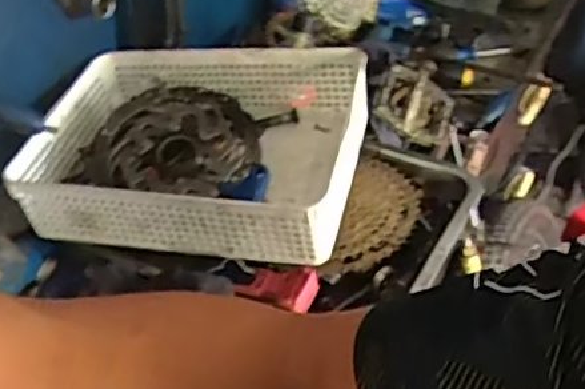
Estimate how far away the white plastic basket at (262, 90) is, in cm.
77.8
